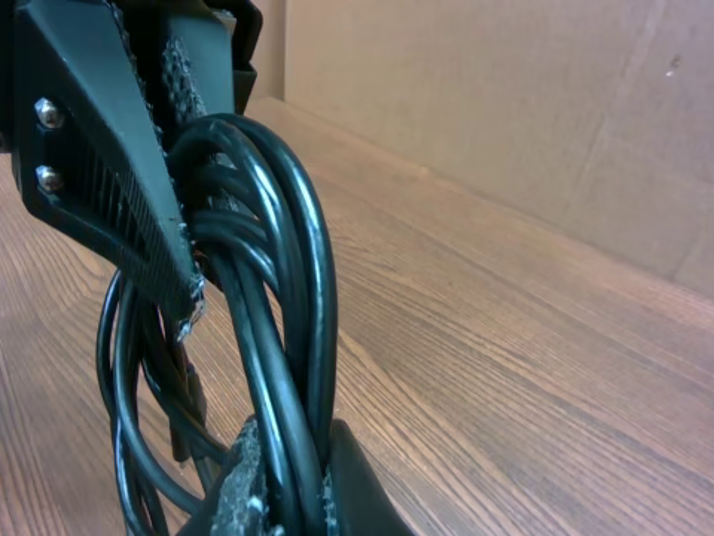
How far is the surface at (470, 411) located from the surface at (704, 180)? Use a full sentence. The real-world distance between the surface at (470, 411) and the surface at (704, 180) is approximately 38.0 centimetres.
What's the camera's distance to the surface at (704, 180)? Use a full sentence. The surface at (704, 180) lies at roughly 56.1 centimetres from the camera.
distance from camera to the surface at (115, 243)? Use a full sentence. In this image, the depth of the surface at (115, 243) is roughly 11.9 centimetres.
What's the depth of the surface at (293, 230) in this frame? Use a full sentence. Seen from the camera, the surface at (293, 230) lies at a depth of 8.9 centimetres.
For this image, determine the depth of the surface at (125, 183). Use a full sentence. The distance from the camera to the surface at (125, 183) is 10.6 centimetres.
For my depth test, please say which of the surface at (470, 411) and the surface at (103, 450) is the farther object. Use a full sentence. Of the surface at (470, 411) and the surface at (103, 450), the one farther from the camera is the surface at (470, 411).
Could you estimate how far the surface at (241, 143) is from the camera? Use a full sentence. Measured from the camera, the surface at (241, 143) is 9.5 centimetres away.
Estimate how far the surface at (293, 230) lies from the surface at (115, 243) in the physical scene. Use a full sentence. The segment joining the surface at (115, 243) and the surface at (293, 230) has a length of 5.9 centimetres.
